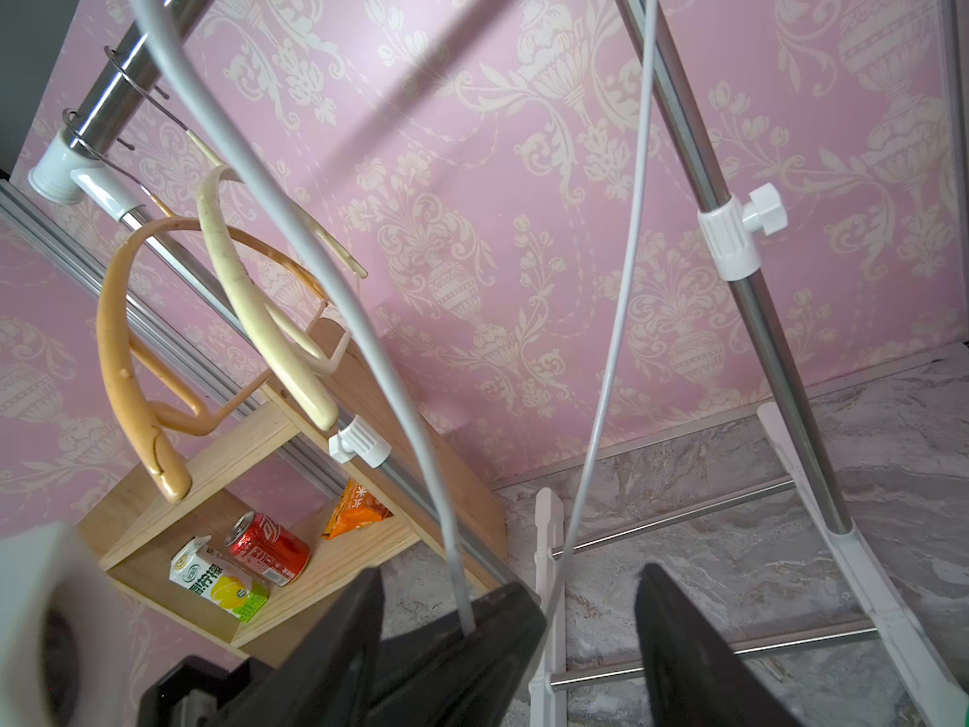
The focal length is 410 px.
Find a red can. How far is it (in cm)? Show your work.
Pixel: (271, 551)
Endpoints: (235, 525), (300, 572)
Size in the image = √((300 - 235)² + (572 - 525)²) = 80 px
Physical size ≈ 12.0 cm
Depth = focal length × physical size / size in the image = 410 × 12.0 / 80 = 61.5 cm
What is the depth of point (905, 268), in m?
0.505
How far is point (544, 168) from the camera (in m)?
0.517
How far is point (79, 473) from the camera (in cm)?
67.4
